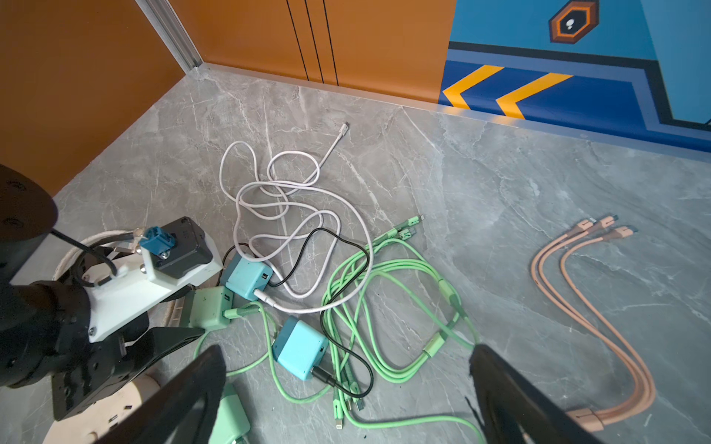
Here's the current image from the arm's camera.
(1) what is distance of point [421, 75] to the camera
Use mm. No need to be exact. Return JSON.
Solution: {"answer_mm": 419}
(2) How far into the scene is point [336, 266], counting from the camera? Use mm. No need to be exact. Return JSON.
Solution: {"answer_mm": 301}
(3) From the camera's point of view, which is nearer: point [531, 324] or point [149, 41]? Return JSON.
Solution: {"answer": "point [531, 324]"}
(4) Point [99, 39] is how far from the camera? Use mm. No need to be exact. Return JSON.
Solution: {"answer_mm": 482}
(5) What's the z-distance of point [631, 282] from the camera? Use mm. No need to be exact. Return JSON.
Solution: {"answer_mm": 250}
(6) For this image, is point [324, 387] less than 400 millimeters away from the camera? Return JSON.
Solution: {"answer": true}
